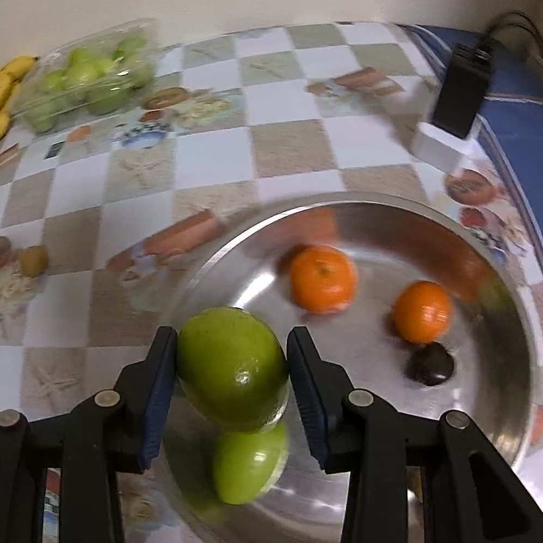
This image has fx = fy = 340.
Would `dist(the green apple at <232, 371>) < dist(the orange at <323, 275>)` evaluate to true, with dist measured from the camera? yes
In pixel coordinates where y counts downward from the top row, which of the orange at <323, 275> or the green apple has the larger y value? the green apple
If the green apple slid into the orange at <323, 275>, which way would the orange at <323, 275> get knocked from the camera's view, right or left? right
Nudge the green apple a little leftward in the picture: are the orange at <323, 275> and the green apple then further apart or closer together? further apart
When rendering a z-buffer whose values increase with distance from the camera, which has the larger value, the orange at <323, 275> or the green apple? the orange
